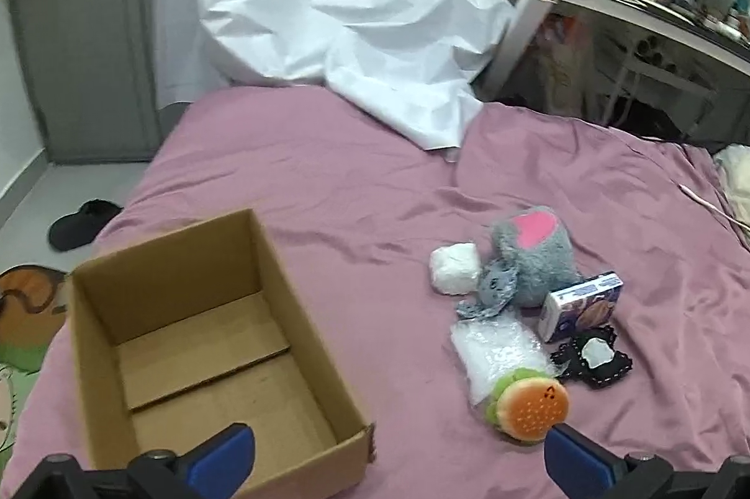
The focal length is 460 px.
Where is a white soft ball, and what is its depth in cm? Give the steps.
Pixel: (454, 269)
Edge pixels: (429, 272), (481, 267)
Apparent span = sqrt((481 - 429)^2 + (272 - 267)^2) = 52 px
True span: about 4.6 cm
Distance = focal length * true span / apparent span = 460 * 4.6 / 52 = 40.7 cm
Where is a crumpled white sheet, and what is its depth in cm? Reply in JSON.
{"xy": [356, 28], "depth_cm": 67.3}
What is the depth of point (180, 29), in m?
0.642
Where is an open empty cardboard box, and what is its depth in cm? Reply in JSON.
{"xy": [207, 362], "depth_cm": 34.2}
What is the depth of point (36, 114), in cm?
108.6
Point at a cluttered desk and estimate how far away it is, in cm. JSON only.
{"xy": [684, 8], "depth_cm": 74.2}
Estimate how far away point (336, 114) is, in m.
0.589
